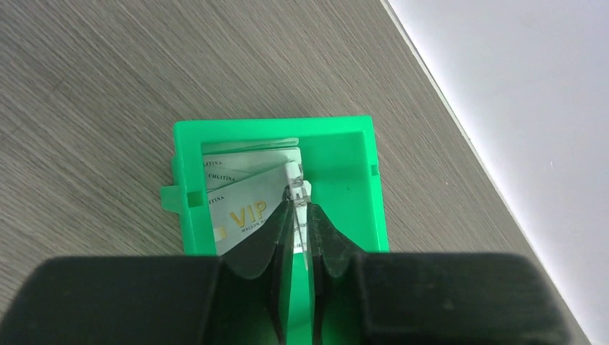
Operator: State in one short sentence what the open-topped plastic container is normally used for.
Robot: It is normally used for holding and storing small items.
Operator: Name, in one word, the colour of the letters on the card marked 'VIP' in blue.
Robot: Gold.
Operator: I'd like the distance from the camera to the bright green plastic bin near [345, 180]. I need it in cm. Answer in JSON.
Robot: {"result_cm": 21.7}
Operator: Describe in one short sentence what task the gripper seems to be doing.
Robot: The gripper seems to be picking up or placing a small white and grey item in a green bin.
